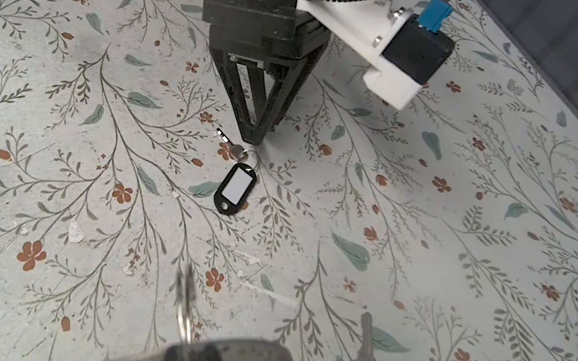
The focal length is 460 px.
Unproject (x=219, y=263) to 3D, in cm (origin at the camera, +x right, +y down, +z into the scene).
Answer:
(-5.2, 5.3, 33.5)

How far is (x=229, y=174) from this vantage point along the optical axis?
37.0 centimetres

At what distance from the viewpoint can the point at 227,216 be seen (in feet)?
1.17

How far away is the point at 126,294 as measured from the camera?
0.30m

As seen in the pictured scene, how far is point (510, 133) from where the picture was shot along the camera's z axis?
53.9 centimetres

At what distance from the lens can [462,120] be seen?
0.52 metres

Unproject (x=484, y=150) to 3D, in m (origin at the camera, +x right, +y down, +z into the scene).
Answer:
(0.185, -0.032, 0.509)

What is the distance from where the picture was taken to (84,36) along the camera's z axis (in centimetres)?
39.1

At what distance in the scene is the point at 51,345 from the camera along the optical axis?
266mm

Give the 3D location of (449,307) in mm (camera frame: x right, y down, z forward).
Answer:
(112, 84, 394)

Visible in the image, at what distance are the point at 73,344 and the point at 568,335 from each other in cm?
36.5

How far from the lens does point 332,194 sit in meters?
0.41

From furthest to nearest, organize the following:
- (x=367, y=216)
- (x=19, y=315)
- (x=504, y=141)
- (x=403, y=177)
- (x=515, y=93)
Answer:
(x=515, y=93), (x=504, y=141), (x=403, y=177), (x=367, y=216), (x=19, y=315)

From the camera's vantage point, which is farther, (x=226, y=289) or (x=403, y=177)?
(x=403, y=177)

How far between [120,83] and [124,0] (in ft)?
0.37

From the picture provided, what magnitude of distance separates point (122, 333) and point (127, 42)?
24.7 centimetres

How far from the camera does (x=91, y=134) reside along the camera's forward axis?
34.4 centimetres

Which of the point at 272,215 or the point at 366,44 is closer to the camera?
the point at 366,44

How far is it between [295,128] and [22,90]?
240mm

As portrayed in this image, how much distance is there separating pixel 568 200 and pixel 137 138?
411mm

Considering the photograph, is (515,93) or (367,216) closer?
(367,216)

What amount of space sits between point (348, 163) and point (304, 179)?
0.163 feet

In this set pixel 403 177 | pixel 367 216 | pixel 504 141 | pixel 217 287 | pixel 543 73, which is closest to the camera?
pixel 217 287
